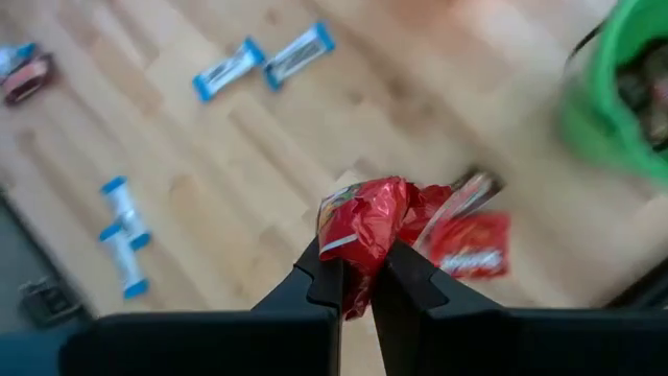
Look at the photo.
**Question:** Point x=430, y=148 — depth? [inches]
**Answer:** 14.6 inches.

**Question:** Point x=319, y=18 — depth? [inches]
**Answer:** 15.7 inches.

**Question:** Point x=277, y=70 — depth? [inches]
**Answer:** 15.4 inches.

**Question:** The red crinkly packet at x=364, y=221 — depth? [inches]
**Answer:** 3.4 inches.

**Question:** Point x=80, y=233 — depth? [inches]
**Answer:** 18.1 inches.

